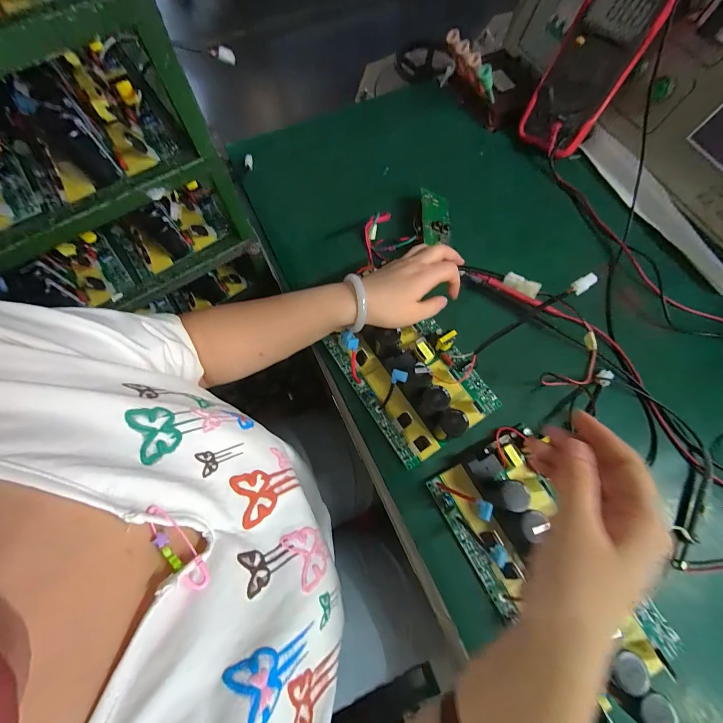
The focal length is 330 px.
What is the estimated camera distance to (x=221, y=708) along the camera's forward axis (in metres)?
0.171

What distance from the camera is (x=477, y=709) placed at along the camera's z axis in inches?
7.82

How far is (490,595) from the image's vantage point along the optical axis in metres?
0.327

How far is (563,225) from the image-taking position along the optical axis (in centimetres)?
48.6

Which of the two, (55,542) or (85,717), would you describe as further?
(55,542)

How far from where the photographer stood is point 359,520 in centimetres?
54.0

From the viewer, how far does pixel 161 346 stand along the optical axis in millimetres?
295

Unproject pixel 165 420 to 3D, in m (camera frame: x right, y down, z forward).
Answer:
(-0.142, 0.043, 0.236)

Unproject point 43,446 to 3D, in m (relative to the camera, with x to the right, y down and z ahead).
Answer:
(-0.175, 0.047, 0.179)

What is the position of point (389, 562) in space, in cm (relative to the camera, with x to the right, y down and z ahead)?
(4.2, 30.2, 49.0)

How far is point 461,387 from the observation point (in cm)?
40.0

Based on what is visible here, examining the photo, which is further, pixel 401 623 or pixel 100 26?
pixel 401 623

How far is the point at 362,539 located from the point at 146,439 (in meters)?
0.399

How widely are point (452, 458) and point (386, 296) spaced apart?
0.651 ft

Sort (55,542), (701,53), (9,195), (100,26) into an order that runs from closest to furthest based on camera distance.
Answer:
(55,542)
(100,26)
(9,195)
(701,53)

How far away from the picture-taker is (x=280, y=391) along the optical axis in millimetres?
975

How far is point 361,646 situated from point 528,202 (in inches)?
27.26

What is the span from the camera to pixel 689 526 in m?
0.332

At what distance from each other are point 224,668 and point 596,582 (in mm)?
211

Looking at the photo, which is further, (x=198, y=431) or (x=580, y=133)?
(x=580, y=133)

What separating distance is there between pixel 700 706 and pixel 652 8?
75.0cm

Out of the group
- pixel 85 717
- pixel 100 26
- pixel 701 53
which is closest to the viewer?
pixel 85 717

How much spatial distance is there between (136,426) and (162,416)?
17 millimetres
